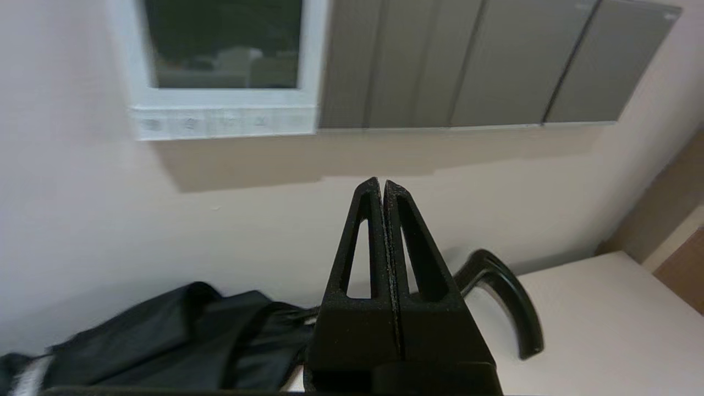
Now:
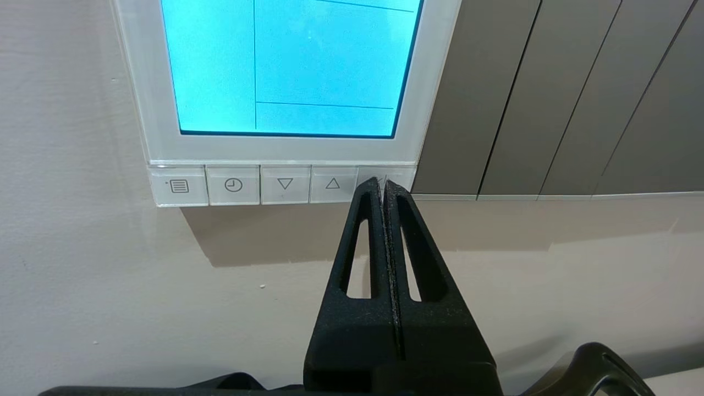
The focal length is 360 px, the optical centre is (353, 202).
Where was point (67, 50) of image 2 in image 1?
[65, 31]
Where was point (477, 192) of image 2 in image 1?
[363, 126]
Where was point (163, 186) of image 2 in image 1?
[140, 125]
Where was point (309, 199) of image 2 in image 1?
[243, 133]
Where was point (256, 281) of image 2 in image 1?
[212, 204]
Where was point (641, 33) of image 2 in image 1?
[457, 14]
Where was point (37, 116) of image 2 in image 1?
[44, 78]
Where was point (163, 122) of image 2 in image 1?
[139, 79]
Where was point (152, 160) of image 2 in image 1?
[131, 106]
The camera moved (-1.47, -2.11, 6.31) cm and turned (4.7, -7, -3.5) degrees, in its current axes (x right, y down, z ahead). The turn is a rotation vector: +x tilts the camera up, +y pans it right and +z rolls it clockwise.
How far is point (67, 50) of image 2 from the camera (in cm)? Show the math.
Match in image 1: (65, 31)
Lens distortion: small
With the camera's turn undone = (65, 31) rotated by (-4.7, 7, 3.5) degrees = (148, 64)
Parallax in x = 148 - 67 = 81 px
Pixels from centre = 148 - 353 = -205 px
Depth = (focal length × move right - pixels from centre × move ahead) / parallax = (360 × (-1.47) - (-205) × 6.31) / 81 = (-529.2 - (-1293.55)) / 81 = 764.35 / 81 = 9.4 cm
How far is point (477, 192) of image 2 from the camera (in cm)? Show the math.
Match in image 1: (363, 126)
Lens distortion: small
With the camera's turn undone = (363, 126) rotated by (-4.7, 7, 3.5) degrees = (411, 158)
Parallax in x = 411 - 477 = -66 px
Pixels from centre = 411 - 353 = 58 px
Depth = (focal length × move right - pixels from centre × move ahead) / parallax = (360 × (-1.47) - 58 × 6.31) / (-66) = (-529.2 - 365.98) / (-66) = -895.18 / (-66) = 13.6 cm
